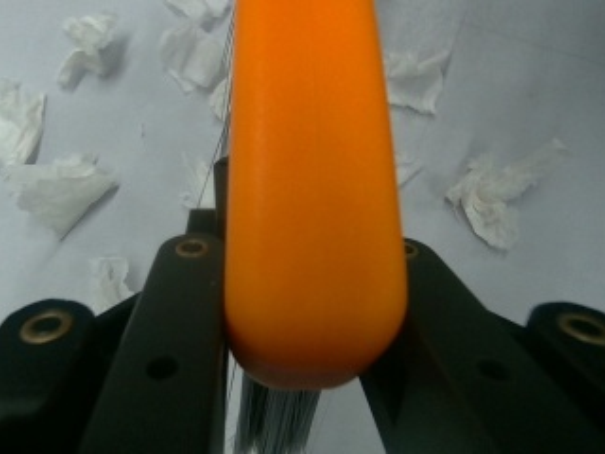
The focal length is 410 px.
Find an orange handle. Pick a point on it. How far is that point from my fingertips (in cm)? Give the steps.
Where the fingertips would meet: pixel (264, 209), depth ~ 10.8 cm
Orange handle: pixel (316, 279), depth ~ 6.4 cm
Forward = object depth - fingertip depth = 6.4 - 10.8 = -4.4 cm
Right of the fingertips ~ 0.6 cm
Down from the fingertips ~ 1.3 cm
Straight-line distance = sqrt(forward**2 + right**2 + down**2) = sqrt((-4.4)**2 + 0.6**2 + 1.3**2) = 4.6 cm
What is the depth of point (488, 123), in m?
0.210
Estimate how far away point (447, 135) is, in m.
0.210
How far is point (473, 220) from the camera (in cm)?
19.5
